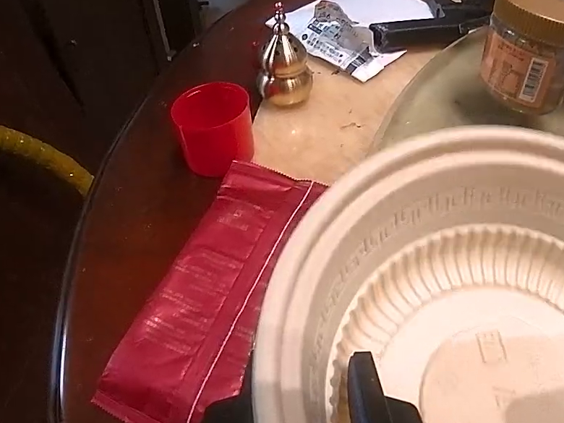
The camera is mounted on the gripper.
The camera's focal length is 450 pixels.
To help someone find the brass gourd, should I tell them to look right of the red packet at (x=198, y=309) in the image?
yes
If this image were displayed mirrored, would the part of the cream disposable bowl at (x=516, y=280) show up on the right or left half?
left
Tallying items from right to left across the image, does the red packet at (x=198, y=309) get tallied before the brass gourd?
no
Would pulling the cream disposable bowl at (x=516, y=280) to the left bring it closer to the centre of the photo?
yes
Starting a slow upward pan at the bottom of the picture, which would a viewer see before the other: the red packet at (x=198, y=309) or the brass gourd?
the red packet
